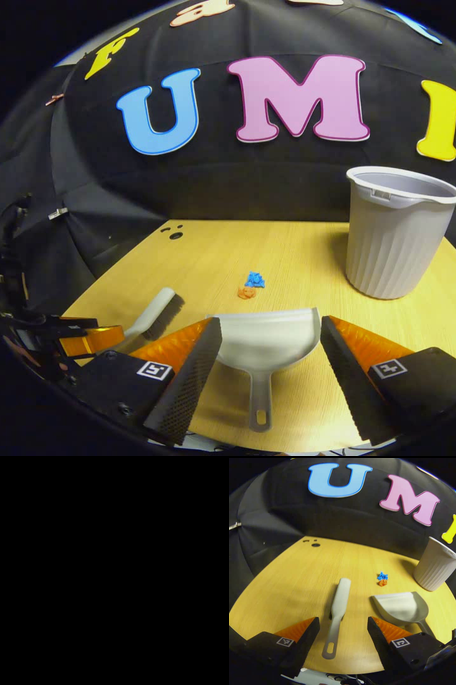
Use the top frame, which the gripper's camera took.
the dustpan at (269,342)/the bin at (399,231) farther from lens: dustpan
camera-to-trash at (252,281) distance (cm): 43
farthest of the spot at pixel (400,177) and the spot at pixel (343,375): spot at pixel (400,177)
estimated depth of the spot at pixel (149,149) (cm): 61
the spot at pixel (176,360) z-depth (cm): 8
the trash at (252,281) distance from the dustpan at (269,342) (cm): 17
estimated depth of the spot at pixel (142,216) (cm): 80
